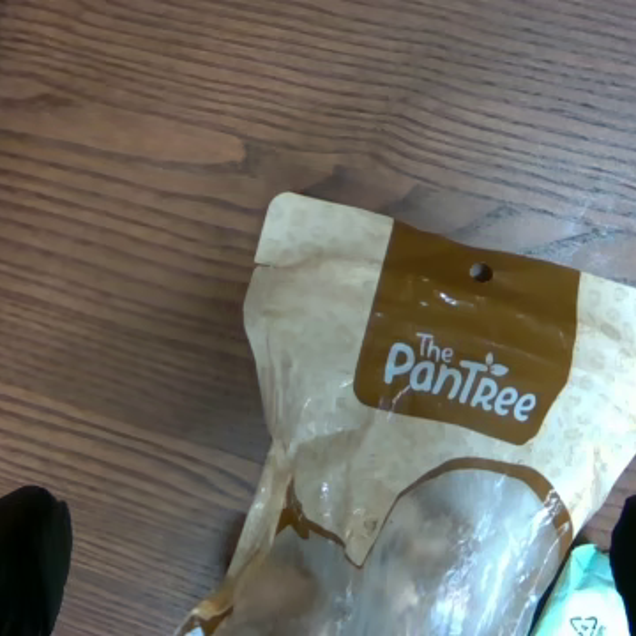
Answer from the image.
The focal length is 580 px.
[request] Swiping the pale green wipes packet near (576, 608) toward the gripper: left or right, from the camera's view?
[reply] left
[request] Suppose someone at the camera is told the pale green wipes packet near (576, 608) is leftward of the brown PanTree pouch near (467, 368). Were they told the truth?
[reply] no
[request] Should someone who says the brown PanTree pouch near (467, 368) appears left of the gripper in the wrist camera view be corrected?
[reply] yes
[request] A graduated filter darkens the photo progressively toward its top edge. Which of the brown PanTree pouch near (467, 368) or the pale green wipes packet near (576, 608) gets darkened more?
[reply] the brown PanTree pouch
